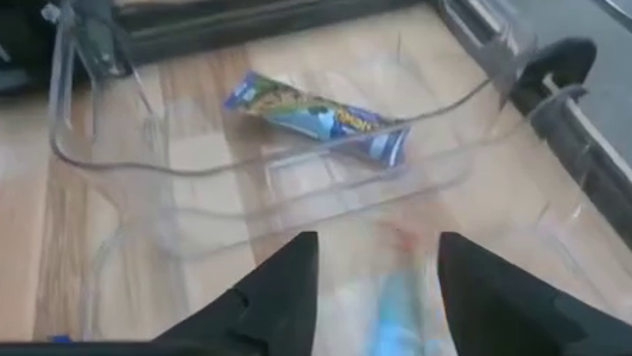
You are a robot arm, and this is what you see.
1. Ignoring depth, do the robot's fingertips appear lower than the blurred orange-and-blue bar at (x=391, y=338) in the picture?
No.
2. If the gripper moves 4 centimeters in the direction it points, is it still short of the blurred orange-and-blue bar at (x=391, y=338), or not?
Yes.
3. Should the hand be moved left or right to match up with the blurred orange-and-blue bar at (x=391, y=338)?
It's right for the blurred orange-and-blue bar at (x=391, y=338).
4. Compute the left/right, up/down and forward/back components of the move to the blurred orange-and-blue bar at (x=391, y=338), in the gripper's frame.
Go 2.0 centimeters right, 11.8 centimeters down and 10.7 centimeters forward.
